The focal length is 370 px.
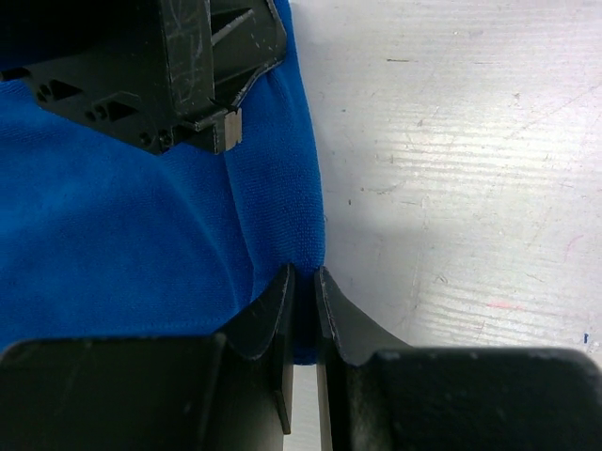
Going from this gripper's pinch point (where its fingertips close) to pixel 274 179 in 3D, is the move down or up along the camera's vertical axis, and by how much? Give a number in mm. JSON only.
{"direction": "up", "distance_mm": 39}

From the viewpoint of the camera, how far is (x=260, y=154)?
0.497 ft

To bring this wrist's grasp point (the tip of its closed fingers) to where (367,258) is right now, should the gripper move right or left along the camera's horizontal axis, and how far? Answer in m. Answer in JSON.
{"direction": "right", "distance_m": 0.029}

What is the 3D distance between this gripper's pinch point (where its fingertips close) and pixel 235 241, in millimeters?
39

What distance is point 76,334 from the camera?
19.6 centimetres

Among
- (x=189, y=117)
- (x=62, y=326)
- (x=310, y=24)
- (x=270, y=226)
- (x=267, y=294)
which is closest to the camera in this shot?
(x=189, y=117)

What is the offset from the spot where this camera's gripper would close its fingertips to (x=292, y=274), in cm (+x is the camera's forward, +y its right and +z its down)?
(-1.1, -0.5, -0.2)

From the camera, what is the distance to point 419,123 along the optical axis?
16.3cm

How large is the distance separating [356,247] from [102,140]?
0.14 meters

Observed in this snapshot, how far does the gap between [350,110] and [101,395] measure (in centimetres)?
16.0

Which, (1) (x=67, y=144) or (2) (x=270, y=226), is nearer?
(2) (x=270, y=226)

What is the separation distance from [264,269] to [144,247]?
0.07 metres

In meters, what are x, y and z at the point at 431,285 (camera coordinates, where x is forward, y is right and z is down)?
(0.165, 0.055, 0.024)

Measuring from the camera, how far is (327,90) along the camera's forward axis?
17.2 cm

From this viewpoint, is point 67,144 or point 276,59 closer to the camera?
point 276,59

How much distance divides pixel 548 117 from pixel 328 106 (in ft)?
0.30

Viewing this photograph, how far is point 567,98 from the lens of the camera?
0.488 feet

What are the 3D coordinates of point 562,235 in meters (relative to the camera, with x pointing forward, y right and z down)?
(0.152, 0.106, 0.002)

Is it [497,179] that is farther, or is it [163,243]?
[163,243]

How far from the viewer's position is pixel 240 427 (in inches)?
2.15

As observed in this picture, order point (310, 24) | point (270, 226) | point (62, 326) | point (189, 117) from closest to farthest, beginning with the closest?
point (189, 117), point (270, 226), point (310, 24), point (62, 326)

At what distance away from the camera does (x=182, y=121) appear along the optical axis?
81 millimetres

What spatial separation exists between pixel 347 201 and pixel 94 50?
0.12 meters

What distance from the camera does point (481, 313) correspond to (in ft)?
0.53

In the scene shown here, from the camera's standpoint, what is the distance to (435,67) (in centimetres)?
16.0

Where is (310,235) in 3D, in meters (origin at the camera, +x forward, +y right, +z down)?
(0.147, 0.001, 0.002)

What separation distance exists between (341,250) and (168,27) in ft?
0.41
